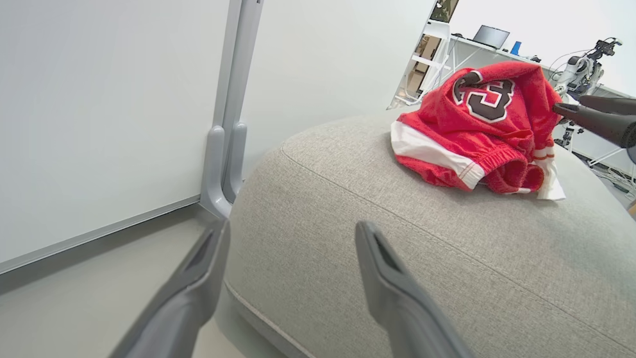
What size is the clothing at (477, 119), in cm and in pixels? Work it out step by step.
Actual size ≈ 12.1 cm
Edge pixels: (477, 68), (477, 184)
Apparent size = 184 - 68 = 116 px
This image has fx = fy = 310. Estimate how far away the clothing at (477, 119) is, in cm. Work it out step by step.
Depth = focal length * actual size / apparent size = 310 * 12.1 / 116 = 32.3 cm
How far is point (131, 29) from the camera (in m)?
0.408
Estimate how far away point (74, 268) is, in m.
0.536
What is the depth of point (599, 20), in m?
2.756
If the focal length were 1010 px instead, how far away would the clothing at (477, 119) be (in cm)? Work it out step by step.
Depth = focal length * actual size / apparent size = 1010 * 12.1 / 116 = 105.4 cm
